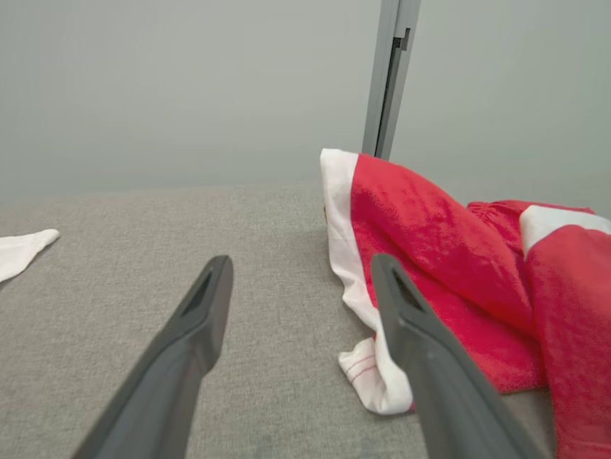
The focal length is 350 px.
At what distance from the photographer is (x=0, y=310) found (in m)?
0.228

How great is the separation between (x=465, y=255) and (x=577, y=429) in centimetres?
9.4

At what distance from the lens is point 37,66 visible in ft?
1.600

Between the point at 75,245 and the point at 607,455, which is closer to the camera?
the point at 607,455

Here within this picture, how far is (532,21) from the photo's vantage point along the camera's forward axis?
56.4cm

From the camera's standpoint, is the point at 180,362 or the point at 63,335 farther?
the point at 63,335

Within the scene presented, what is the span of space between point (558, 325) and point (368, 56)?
51.4 cm

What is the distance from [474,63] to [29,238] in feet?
2.217

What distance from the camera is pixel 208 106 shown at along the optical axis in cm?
56.5

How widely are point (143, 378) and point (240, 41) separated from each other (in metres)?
0.550

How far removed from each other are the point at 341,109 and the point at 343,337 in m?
0.481

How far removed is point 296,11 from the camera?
1.662 ft

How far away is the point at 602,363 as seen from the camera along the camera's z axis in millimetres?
147

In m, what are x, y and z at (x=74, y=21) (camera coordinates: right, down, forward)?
(-0.318, -0.285, 0.465)

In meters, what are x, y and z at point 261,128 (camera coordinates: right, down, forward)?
(-0.077, -0.172, 0.603)

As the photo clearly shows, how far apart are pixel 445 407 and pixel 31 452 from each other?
193 mm

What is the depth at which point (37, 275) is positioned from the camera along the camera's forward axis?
0.257m

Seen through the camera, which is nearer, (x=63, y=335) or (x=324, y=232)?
(x=63, y=335)

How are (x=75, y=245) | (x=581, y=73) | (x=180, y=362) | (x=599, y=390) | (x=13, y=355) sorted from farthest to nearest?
(x=581, y=73) → (x=75, y=245) → (x=13, y=355) → (x=599, y=390) → (x=180, y=362)

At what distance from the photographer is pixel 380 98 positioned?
2.004 feet

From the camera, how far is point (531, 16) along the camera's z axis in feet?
1.838

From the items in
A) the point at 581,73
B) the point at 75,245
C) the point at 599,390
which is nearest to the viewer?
the point at 599,390

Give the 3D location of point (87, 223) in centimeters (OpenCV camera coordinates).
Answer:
(-19.7, -0.5, 31.8)
